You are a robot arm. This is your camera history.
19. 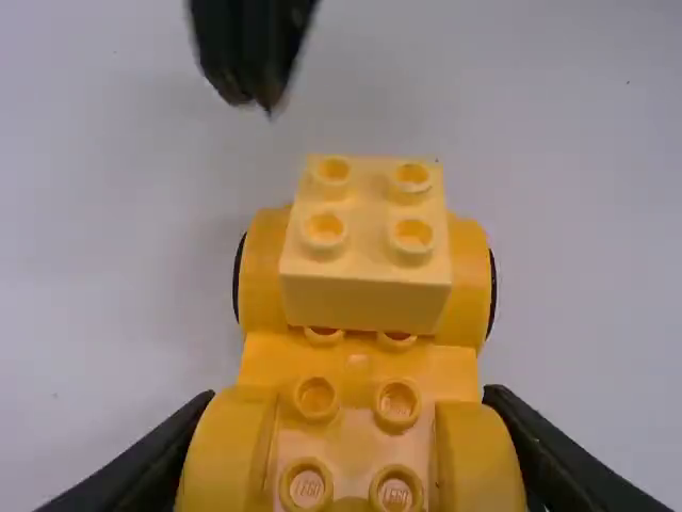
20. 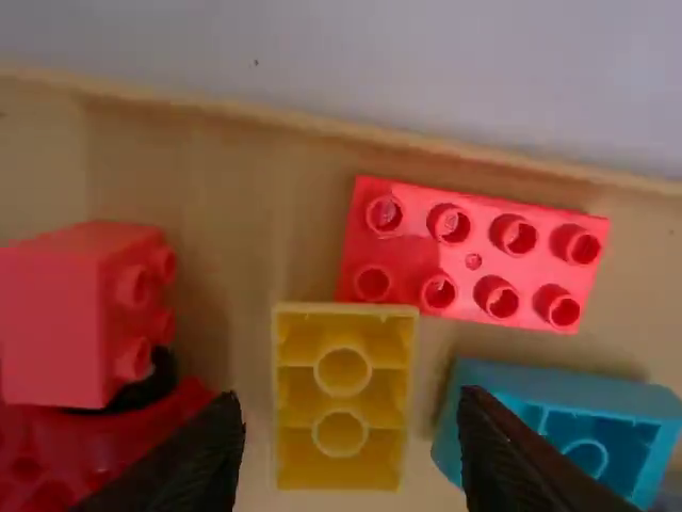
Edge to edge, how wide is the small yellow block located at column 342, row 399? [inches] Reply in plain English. Maybe 1.2 in.
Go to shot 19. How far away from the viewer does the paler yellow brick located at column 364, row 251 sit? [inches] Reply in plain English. About 3.1 in from the camera.
